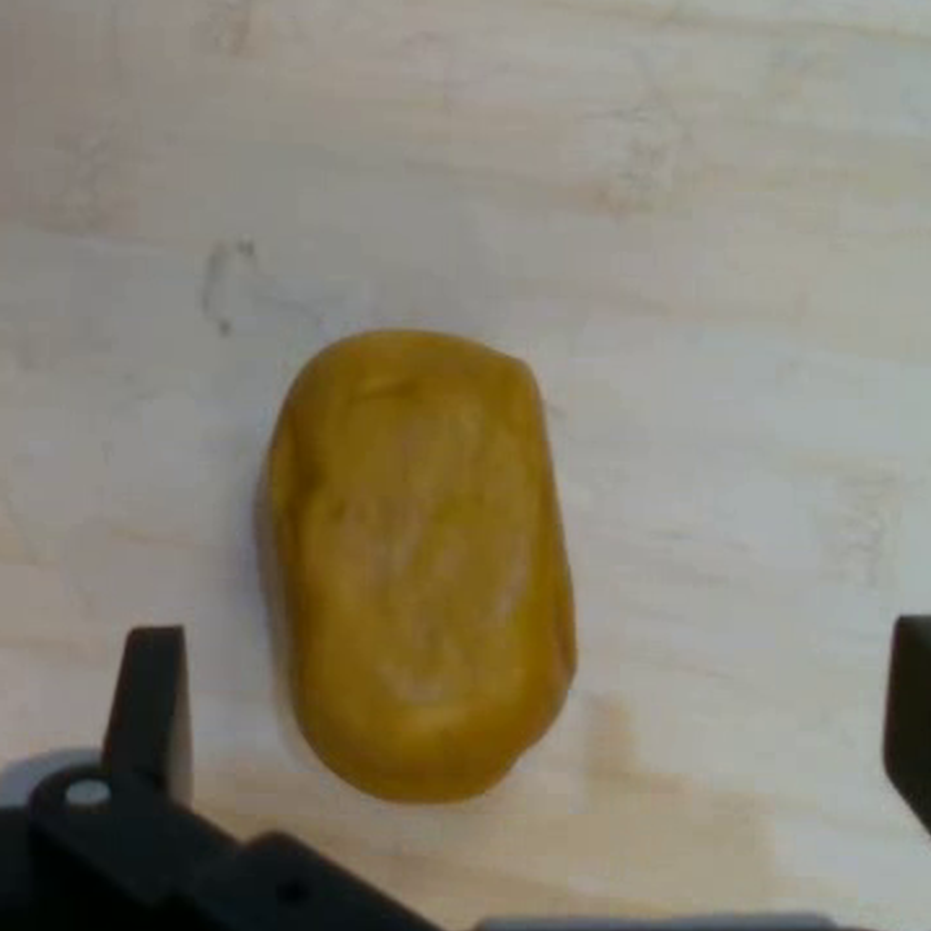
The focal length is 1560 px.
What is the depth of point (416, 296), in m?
0.347
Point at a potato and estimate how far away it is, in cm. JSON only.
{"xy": [411, 496], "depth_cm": 29.1}
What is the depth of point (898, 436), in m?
0.326
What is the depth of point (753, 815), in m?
0.316
